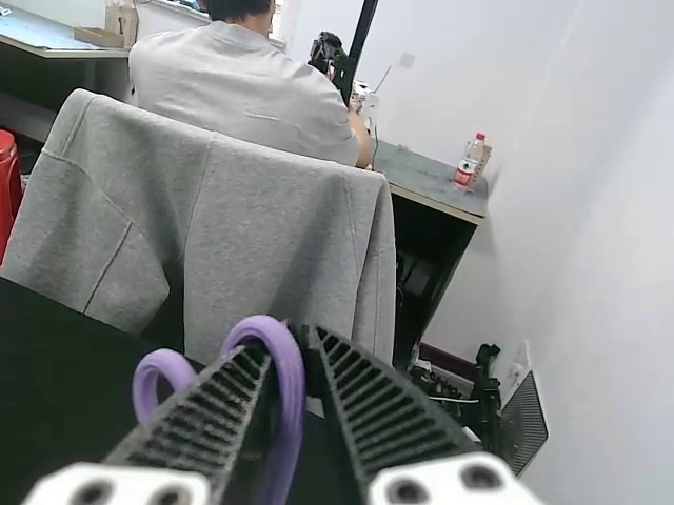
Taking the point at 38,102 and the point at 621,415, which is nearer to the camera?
the point at 621,415

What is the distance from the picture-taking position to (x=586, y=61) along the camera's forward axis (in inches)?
63.30

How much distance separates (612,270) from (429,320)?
35.71 inches

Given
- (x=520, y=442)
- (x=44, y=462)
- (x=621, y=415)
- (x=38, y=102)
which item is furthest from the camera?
(x=38, y=102)

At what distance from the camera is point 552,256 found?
5.219 feet

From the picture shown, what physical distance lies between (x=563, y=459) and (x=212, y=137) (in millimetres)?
1003

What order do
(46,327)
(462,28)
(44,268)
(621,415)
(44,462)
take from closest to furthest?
(44,462), (46,327), (44,268), (621,415), (462,28)

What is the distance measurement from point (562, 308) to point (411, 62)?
1.078 meters

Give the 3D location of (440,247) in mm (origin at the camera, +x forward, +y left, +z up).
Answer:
(1941, -451, 0)

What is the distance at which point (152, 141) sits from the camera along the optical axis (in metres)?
0.628

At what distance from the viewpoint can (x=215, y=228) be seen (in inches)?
26.70

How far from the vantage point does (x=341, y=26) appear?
1.872 m

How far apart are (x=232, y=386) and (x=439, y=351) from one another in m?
2.023

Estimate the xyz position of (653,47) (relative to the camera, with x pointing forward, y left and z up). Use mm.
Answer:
(1316, -897, 555)

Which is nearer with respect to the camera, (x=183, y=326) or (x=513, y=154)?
(x=183, y=326)

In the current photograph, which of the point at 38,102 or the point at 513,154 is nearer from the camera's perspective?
the point at 513,154

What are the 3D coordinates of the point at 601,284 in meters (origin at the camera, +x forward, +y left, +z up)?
(1.198, -0.680, -0.092)

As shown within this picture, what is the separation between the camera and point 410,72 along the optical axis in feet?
6.135

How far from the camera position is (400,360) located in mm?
1931

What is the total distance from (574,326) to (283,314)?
2.872ft

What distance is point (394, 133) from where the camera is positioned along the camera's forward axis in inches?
77.90

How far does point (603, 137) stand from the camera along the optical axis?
1.453 meters

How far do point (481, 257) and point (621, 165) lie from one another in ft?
2.032
